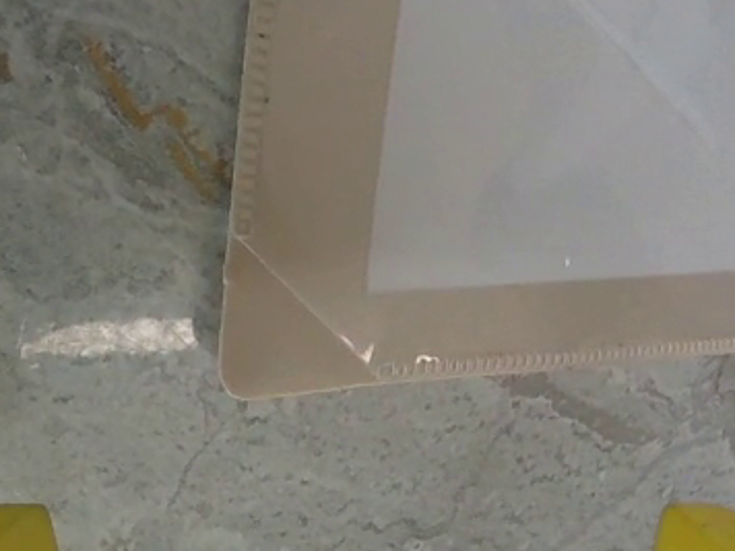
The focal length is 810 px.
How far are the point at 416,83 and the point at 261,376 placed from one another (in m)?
0.049

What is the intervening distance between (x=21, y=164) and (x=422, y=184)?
0.056 metres

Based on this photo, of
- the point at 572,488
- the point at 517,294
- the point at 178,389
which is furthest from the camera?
the point at 572,488

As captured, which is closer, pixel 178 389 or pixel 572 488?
pixel 178 389

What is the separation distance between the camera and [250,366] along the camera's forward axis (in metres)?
0.121

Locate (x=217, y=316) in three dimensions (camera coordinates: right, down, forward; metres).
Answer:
(-0.021, 0.006, 0.115)

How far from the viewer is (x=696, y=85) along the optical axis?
0.454 ft

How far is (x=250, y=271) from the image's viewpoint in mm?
115

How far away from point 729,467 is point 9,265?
0.536 ft

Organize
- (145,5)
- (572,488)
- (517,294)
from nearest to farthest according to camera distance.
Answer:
(145,5), (517,294), (572,488)

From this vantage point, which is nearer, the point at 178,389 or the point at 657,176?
the point at 178,389

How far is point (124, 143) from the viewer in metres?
0.101

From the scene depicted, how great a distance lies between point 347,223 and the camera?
0.119m

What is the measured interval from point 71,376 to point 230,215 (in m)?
0.031

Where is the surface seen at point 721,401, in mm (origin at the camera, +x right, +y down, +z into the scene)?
(77, 27, 178)

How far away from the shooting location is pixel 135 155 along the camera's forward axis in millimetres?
102

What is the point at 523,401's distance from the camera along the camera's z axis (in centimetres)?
15.0

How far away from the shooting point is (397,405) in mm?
137

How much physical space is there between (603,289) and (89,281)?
0.294 feet

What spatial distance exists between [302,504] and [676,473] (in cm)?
9.1

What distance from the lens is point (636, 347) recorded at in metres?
0.158

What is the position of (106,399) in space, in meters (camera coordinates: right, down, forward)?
(-0.037, 0.017, 0.113)

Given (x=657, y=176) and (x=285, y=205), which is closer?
(x=285, y=205)
